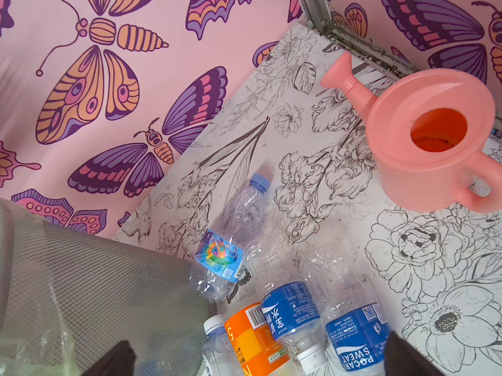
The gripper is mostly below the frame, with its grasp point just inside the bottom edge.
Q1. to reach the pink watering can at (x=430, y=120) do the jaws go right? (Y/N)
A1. Y

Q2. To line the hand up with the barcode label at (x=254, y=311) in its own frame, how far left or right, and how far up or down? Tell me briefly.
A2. Go 0.8 centimeters left and 17.6 centimeters down.

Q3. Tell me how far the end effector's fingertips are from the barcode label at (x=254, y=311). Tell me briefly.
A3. 25.6 centimeters from the fingertips.

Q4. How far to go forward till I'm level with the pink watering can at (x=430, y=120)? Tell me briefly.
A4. 17.9 centimeters ahead.

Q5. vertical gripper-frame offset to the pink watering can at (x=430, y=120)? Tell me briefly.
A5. 5.1 centimeters up.

